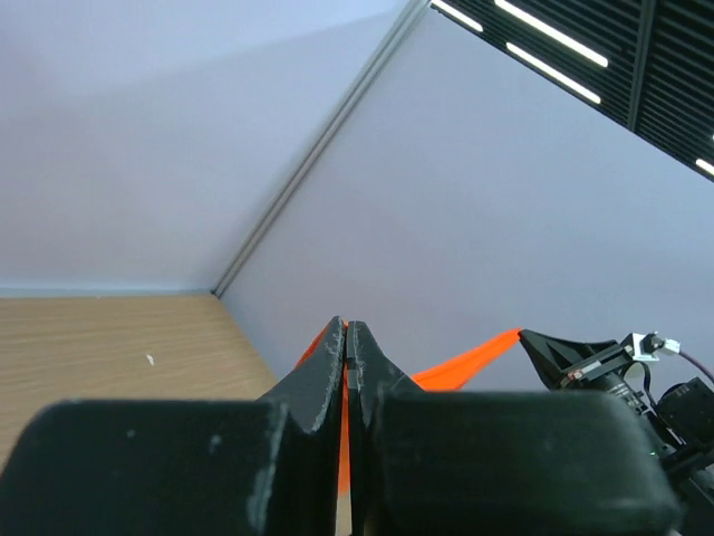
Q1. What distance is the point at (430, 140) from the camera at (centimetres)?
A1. I'd estimate 99.6 cm.

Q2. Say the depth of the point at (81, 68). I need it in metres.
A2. About 0.651 m from the camera.

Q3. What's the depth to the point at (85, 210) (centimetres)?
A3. About 82.1 cm.

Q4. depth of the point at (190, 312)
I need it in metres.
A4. The depth is 1.100 m.

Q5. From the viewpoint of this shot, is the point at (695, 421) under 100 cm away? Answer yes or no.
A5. Yes.

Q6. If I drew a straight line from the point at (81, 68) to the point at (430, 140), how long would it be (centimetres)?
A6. I'd say 67.4 cm.

